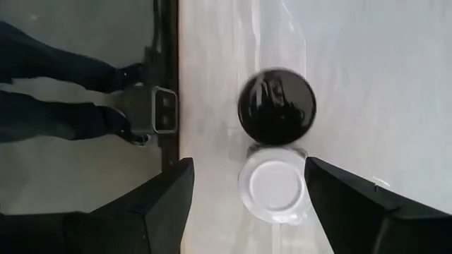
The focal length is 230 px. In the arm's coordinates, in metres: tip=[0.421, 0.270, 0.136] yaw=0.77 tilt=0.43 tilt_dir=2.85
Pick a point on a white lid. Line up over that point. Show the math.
White lid: at (272, 185)
Where the gripper would land: (258, 160)
Offset right in the image ~ 0.008 m
Offset up in the image ~ -0.015 m
Image right, in the arm's axes = (cos(yaw), sin(yaw)) = (cos(0.77), sin(0.77)) = (0.718, 0.696)
Image up, in the arm's axes = (-sin(yaw), cos(yaw)) = (-0.696, 0.718)
Move = offset right * image right + offset up * image up = 0.008 * (0.718, 0.696) + (-0.015) * (-0.696, 0.718) = (0.016, -0.005) m
Goal = tip + move = (0.421, 0.270) + (0.016, -0.005) = (0.437, 0.265) m
Length of the move = sqrt(0.016**2 + (-0.005)**2) = 0.017 m
Lined up to begin with (within 0.02 m)? 0.017 < 0.02, so yes
